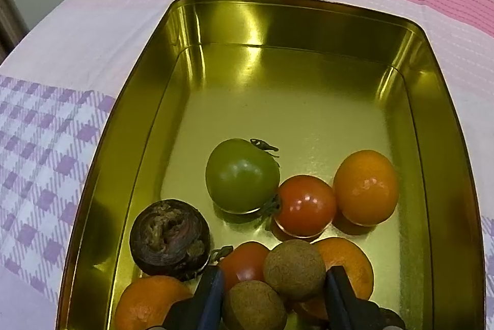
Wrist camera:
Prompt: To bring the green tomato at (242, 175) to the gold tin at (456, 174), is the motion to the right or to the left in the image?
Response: right

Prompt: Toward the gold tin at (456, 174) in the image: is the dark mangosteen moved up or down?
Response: up

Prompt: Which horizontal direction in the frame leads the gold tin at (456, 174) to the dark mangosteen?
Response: left

